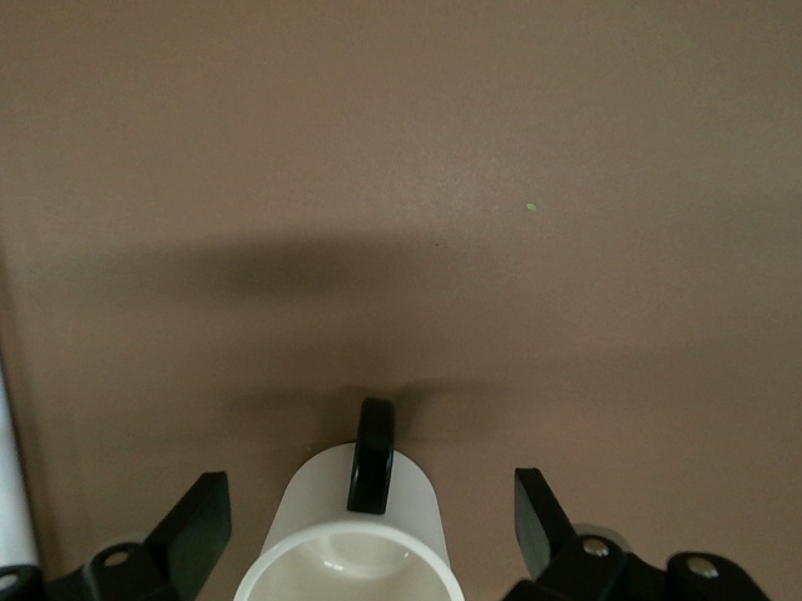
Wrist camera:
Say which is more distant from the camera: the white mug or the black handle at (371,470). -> white mug
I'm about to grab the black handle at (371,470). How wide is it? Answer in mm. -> 16
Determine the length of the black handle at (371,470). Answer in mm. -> 52
